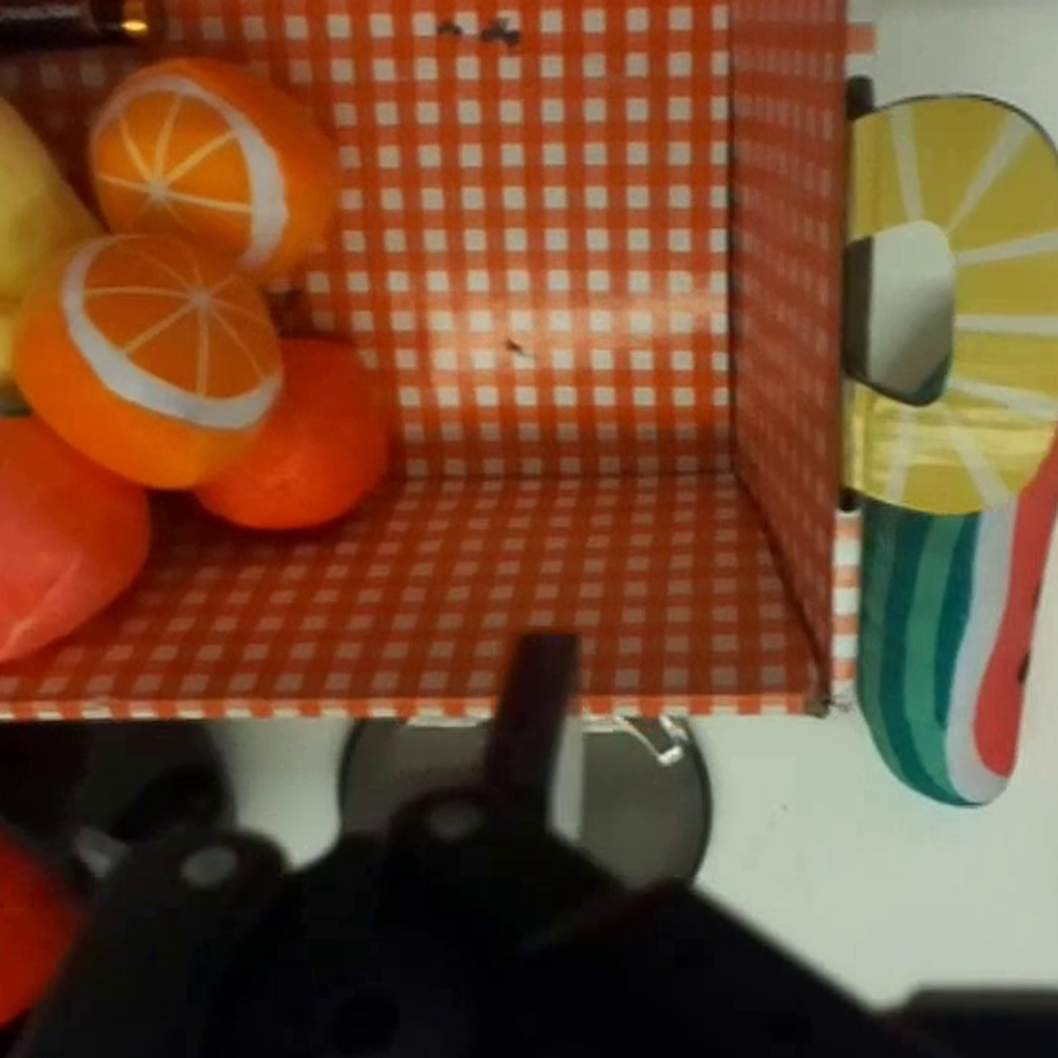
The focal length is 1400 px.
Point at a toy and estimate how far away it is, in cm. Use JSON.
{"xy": [145, 337], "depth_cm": 29.1}
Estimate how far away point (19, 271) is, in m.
0.315
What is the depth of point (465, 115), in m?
0.353
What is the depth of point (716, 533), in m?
0.355
